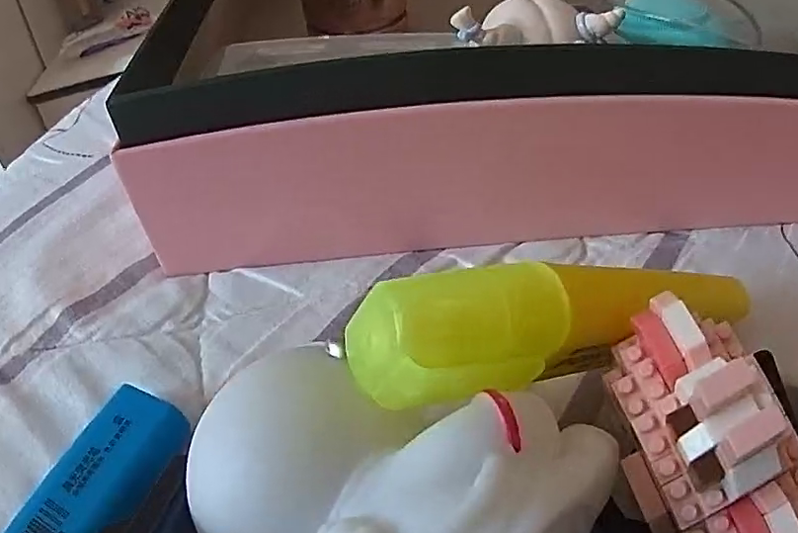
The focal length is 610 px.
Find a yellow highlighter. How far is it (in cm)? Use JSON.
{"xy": [439, 336], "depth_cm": 8.5}
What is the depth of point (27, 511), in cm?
11.2
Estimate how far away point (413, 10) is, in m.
0.28
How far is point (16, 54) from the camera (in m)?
0.91
